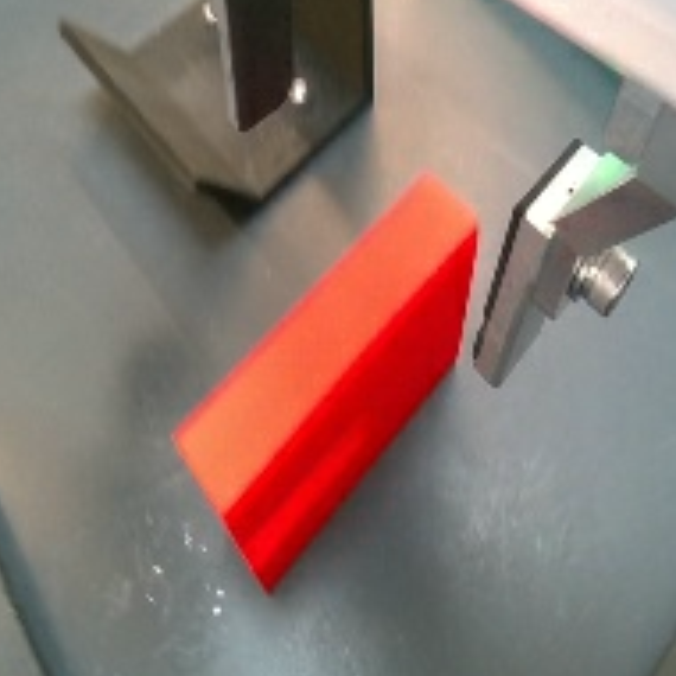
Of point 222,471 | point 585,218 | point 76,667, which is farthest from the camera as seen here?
point 76,667

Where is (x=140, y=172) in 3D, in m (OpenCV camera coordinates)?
(-0.100, -0.063, 0.279)

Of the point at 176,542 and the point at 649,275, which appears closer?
the point at 176,542

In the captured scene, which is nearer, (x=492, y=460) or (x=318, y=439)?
(x=318, y=439)

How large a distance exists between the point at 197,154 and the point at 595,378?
182 millimetres

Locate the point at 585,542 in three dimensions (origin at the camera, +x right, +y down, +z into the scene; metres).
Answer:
(0.086, 0.053, 0.194)

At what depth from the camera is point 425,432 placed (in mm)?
214

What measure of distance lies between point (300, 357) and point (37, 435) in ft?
0.433

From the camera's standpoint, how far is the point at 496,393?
0.718 ft

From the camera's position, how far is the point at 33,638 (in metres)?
0.192

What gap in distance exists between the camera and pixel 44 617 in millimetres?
195

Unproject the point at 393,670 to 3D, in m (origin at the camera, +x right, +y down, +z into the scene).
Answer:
(0.018, 0.081, 0.182)

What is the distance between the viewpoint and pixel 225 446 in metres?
0.148

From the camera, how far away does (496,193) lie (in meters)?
0.259

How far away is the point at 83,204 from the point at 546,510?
0.768 ft

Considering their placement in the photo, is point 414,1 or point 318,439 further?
point 414,1

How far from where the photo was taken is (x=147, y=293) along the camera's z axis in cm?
24.8

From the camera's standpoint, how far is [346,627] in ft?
0.618

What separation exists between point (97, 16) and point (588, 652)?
13.99 inches

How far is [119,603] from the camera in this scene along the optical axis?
7.71 inches

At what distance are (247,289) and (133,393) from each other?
58 mm

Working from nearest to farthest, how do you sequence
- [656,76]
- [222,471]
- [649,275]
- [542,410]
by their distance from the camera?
1. [656,76]
2. [222,471]
3. [542,410]
4. [649,275]

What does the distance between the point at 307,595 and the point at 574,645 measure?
88 mm
